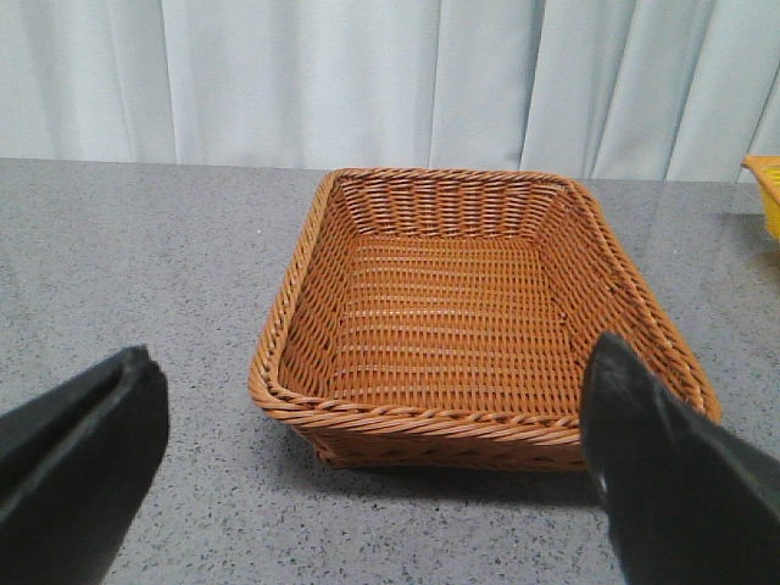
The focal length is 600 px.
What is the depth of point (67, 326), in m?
0.456
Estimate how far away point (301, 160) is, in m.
0.758
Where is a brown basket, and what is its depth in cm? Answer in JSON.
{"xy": [445, 304], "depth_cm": 47.8}
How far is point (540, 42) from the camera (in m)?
0.672
